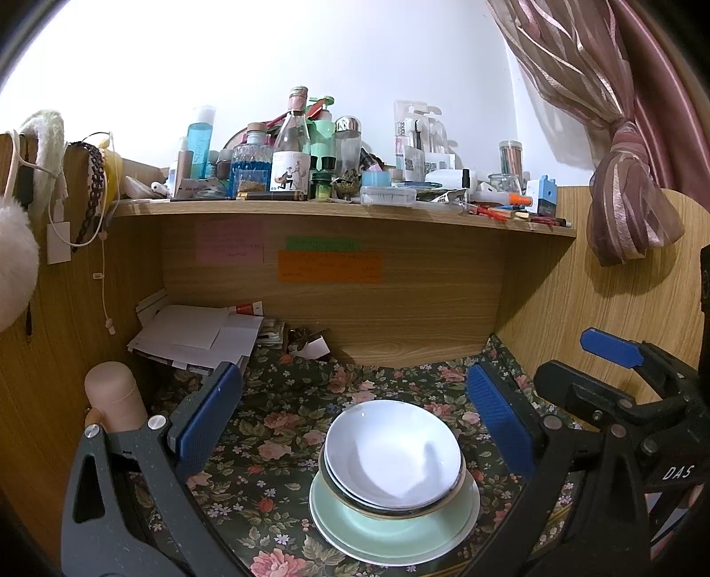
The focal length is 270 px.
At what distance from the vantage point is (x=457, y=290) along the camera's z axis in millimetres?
599

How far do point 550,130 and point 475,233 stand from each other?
0.329 m

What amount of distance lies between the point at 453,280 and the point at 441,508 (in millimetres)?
472

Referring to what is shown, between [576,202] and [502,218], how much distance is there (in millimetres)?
209

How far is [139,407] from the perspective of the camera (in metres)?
0.250

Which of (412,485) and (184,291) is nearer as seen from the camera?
(412,485)

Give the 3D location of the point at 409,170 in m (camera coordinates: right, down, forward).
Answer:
(0.096, -0.203, 0.440)

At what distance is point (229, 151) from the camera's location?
39.8 centimetres

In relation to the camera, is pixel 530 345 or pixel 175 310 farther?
pixel 530 345

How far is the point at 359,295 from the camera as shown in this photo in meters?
0.565

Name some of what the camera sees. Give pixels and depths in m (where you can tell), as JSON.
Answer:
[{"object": "pale green plate", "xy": [395, 528]}, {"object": "floral cloth", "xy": [275, 426], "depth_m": 0.386}, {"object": "wooden back panel", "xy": [355, 311], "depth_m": 0.571}, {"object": "white bowl", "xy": [393, 448], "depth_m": 0.287}, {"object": "pink cylinder", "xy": [116, 400]}, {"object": "curtain", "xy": [630, 187]}]

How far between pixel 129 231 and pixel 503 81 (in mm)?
930

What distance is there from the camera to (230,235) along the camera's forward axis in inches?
19.37

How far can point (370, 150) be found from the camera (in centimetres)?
51.2

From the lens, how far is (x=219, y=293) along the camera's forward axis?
51.3cm

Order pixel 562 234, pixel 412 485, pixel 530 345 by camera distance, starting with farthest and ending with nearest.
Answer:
pixel 530 345
pixel 562 234
pixel 412 485

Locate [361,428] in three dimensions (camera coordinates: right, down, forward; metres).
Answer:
(0.008, 0.168, 0.293)

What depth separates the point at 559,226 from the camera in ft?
1.203
